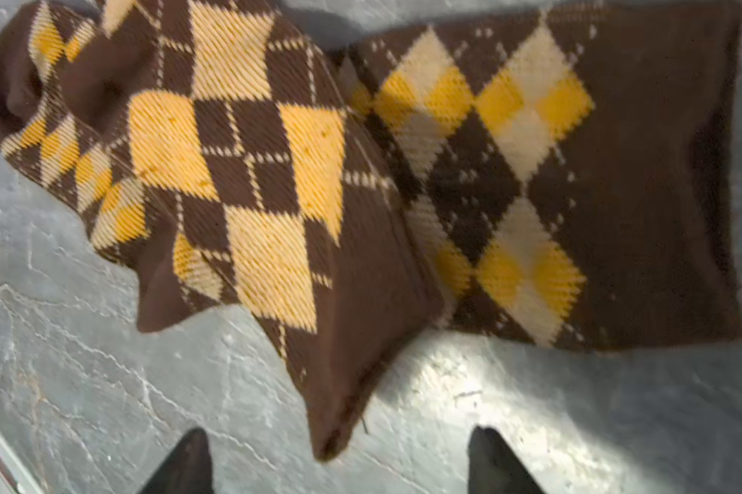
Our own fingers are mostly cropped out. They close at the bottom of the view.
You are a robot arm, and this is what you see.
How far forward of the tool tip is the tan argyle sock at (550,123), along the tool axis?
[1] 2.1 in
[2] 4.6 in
1
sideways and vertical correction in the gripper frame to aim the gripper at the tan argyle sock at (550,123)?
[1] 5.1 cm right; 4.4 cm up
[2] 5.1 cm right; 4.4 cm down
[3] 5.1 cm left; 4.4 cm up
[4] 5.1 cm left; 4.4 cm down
1
